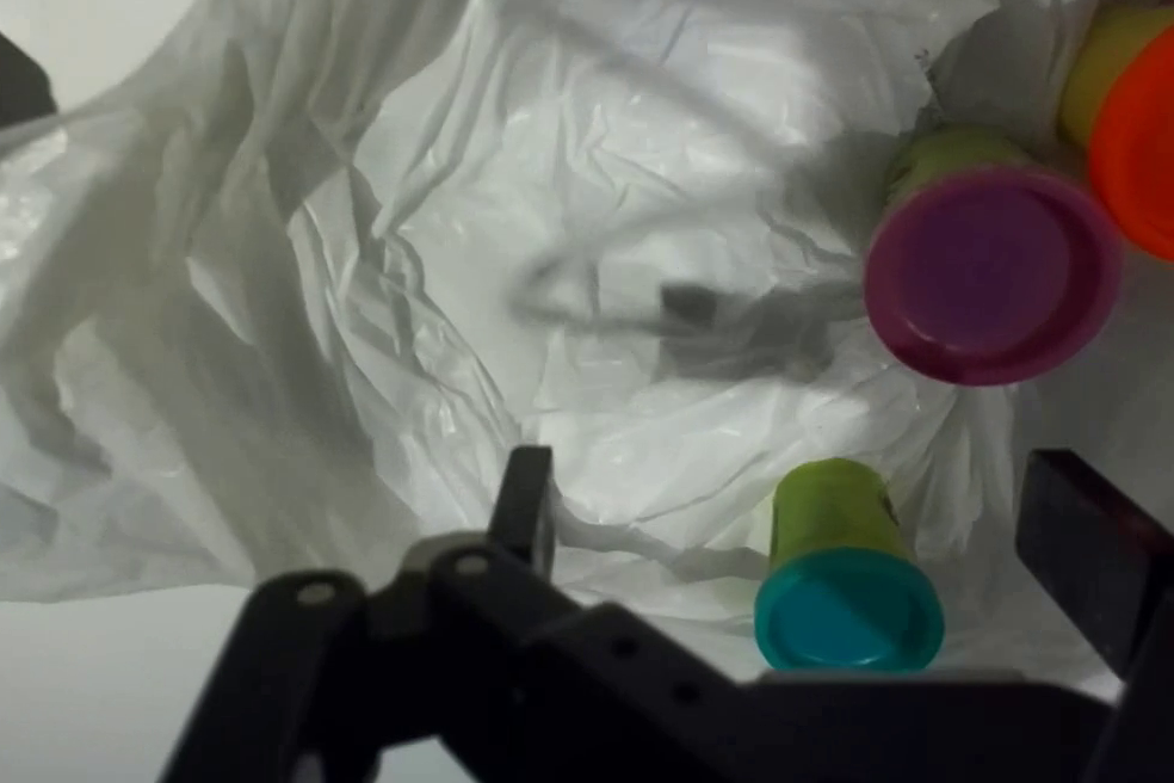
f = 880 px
<question>I'm curious, is the purple-lidded cup at <995, 250> wider than 9 centimeters?
1: Yes 2: No</question>
<answer>2</answer>
<question>In the picture, is the purple-lidded cup at <995, 250> further left or further right than the bag at <455, 217>?
1: right 2: left</question>
<answer>1</answer>
<question>Which is it in the photo: is the bag at <455, 217> to the left or to the right of the teal-lidded green cup at <846, 602>?
1: left 2: right</question>
<answer>1</answer>
<question>Say whether the bag at <455, 217> appears up or down from the teal-lidded green cup at <846, 602> in the image.
1: down 2: up</question>
<answer>2</answer>
<question>Assuming the teal-lidded green cup at <846, 602> stays put, should the purple-lidded cup at <995, 250> be carried down or up in the picture to reach it?
1: up 2: down</question>
<answer>2</answer>
